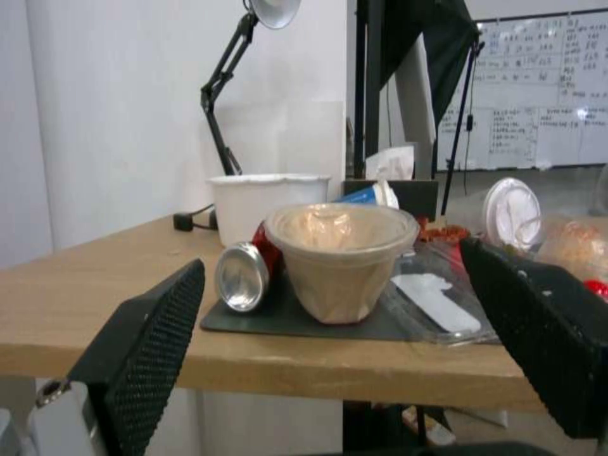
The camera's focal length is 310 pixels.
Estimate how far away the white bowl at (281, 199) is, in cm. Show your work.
Actual size ≈ 18.1 cm
Edge pixels: (216, 212), (327, 191)
Apparent size = √((327 − 216)² + (212 − 191)²) = 113 px
Depth = focal length × actual size / apparent size = 310 × 18.1 / 113 = 49.7 cm
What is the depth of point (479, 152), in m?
2.496
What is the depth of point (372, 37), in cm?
90.8
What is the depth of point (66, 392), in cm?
6.1
